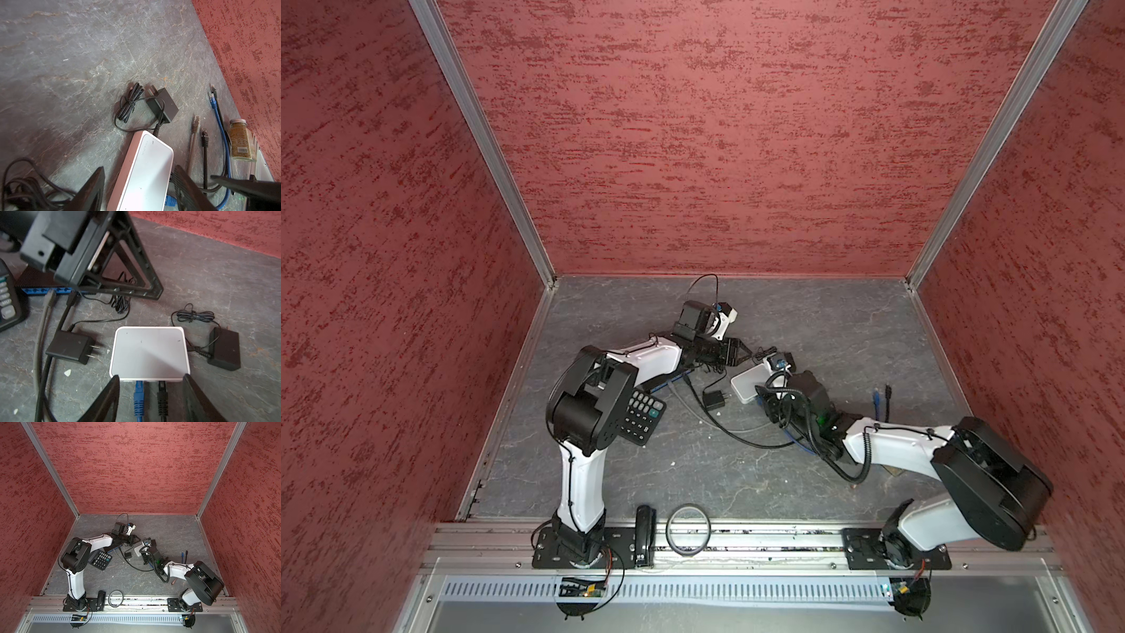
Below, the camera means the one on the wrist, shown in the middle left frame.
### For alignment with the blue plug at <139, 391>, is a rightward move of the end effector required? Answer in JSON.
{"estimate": false}

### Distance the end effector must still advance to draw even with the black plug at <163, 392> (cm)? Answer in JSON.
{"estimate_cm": 2.7}

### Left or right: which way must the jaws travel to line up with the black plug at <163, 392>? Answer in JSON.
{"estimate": "right"}

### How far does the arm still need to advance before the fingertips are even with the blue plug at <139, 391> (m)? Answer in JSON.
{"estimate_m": 0.029}

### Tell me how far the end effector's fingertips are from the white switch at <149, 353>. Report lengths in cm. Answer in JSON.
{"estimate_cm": 6.8}

